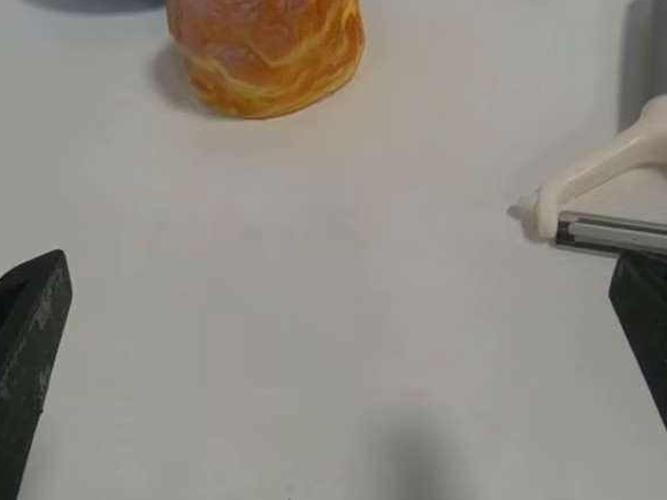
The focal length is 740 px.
The spot at pixel (257,158) sits 275 mm from the camera.
The spot at pixel (575,71) sits 284 mm from the camera.
The peeler at (656,183) sits 240 mm from the camera.
The spot at pixel (579,283) sits 218 mm from the camera.
The spot at pixel (460,229) sits 239 mm from the camera.
The spot at pixel (105,159) sits 286 mm from the camera.
The peeler at (656,183) lies at a distance from the spot at pixel (499,258) of about 57 mm.
